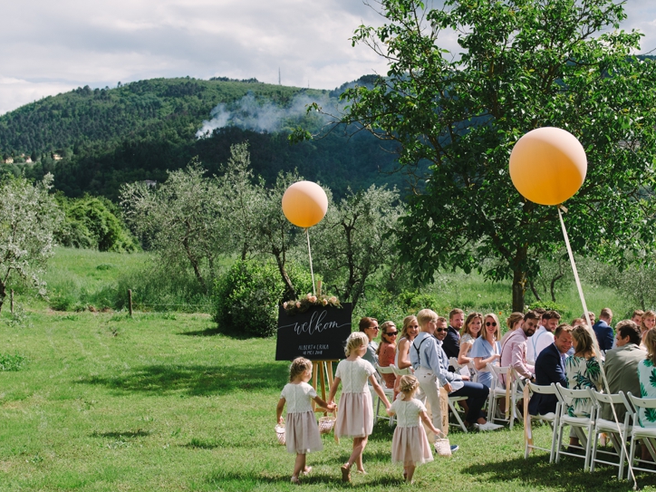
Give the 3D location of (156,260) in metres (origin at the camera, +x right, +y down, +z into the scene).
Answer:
(-7.34, 0.65, 35.45)

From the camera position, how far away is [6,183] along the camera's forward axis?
17.9m

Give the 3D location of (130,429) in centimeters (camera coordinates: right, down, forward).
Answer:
(-264, 250, 1105)

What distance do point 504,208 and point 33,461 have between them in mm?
9407

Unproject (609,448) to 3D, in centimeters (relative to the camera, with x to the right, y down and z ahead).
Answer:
(317, 229, 831)

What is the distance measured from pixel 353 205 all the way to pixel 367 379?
19413mm

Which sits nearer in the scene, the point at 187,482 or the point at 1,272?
the point at 187,482

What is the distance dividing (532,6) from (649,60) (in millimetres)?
2893

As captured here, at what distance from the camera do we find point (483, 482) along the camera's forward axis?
7307mm

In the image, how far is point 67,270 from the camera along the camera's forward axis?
39.2 meters

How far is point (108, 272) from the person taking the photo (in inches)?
1603

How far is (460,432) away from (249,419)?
313 centimetres

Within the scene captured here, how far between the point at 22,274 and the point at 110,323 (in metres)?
10.0

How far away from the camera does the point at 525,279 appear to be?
1629 centimetres

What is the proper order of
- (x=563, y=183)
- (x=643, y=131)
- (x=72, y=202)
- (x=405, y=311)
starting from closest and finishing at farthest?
(x=563, y=183) → (x=643, y=131) → (x=405, y=311) → (x=72, y=202)

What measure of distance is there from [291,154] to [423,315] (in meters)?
68.0

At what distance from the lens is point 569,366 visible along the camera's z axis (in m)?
7.92

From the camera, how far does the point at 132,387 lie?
48.8 feet

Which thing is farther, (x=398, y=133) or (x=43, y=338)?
(x=43, y=338)

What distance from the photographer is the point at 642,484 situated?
688 centimetres

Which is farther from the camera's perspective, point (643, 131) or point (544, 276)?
point (544, 276)

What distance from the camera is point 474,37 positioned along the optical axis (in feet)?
52.5

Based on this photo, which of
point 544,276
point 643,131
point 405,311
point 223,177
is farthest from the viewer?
point 223,177
